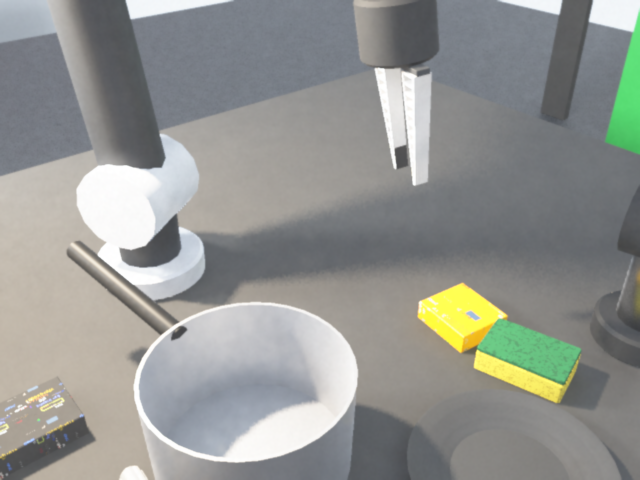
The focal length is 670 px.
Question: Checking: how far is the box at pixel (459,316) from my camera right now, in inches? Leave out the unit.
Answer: 31.9

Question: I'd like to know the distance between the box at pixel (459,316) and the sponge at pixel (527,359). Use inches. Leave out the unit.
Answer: 4.0

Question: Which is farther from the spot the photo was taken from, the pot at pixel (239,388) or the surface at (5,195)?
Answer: surface at (5,195)

